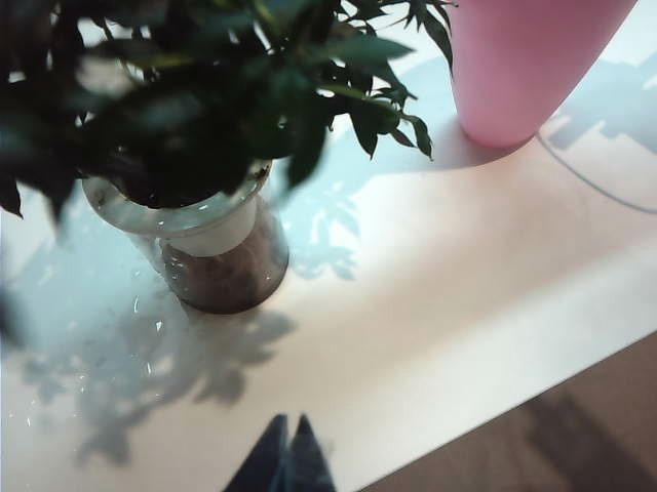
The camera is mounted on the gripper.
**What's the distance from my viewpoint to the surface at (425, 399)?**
That's 13.2in.

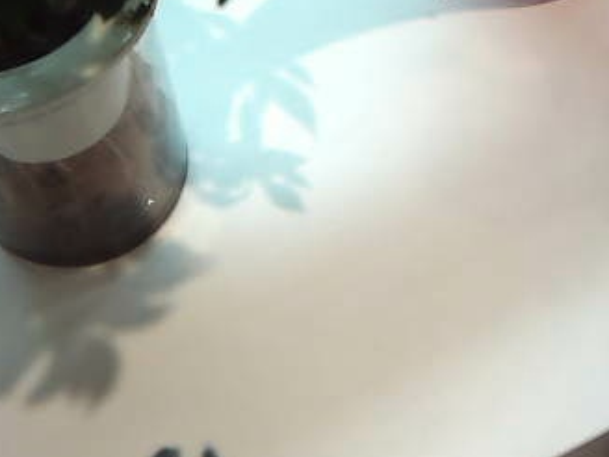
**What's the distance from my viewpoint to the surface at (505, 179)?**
That's 15.3in.

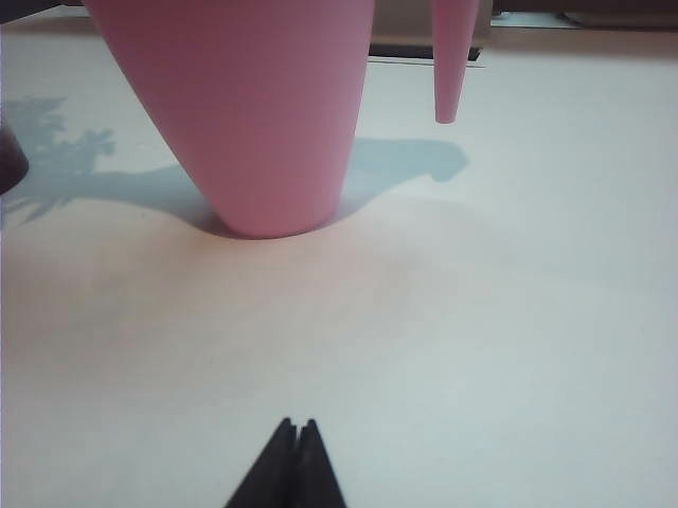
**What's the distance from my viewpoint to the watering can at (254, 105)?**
That's 9.0in.

